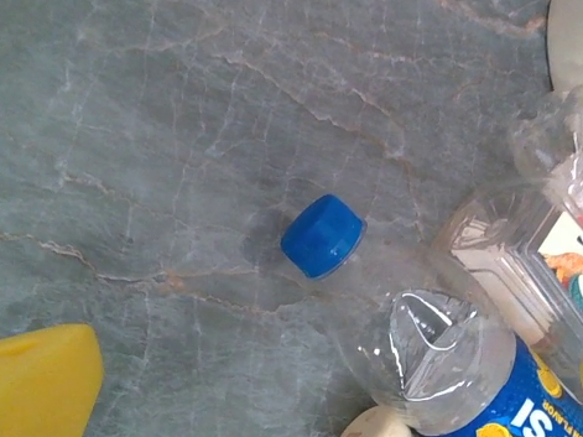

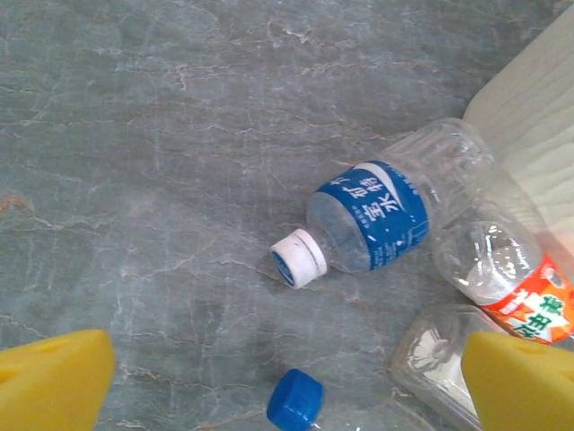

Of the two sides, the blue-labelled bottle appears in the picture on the right.
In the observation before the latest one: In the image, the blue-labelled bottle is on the right.
